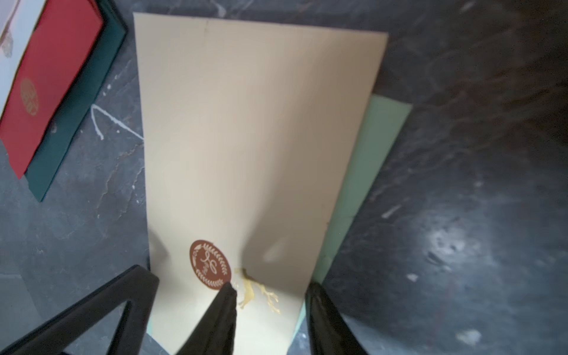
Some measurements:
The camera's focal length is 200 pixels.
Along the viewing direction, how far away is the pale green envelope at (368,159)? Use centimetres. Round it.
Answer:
I'd estimate 7 cm.
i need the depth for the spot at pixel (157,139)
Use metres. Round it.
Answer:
0.11 m, roughly.
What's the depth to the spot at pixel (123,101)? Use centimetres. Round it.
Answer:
The depth is 12 cm.
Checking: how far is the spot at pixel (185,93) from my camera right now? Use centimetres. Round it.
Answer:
Maybe 10 cm.
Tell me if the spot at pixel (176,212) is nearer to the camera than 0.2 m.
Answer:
Yes
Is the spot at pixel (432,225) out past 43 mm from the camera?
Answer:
Yes
